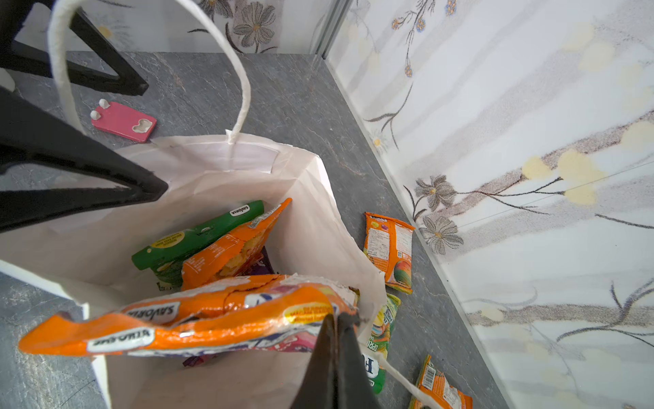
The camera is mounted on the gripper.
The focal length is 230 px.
From the camera, the spot at pixel <130, 53> is more distant than the spot at pixel <602, 205> by 61 millimetres.
The spot at pixel <520, 185> lies at a distance from the spot at pixel <602, 205> of about 108 millimetres.
From where the picture was taken, the spot at pixel <374, 166> is about 615 millimetres away.
Going straight from the spot at pixel <418, 91> to the spot at pixel <524, 93> covers 201 millimetres.
The camera's distance to the spot at pixel <520, 185> comes out to 443 millimetres.
The camera sees the spot at pixel <418, 91> at a depth of 535 millimetres.
Going straight from the spot at pixel <130, 53> to the spot at pixel <461, 363> covers 902 millimetres.
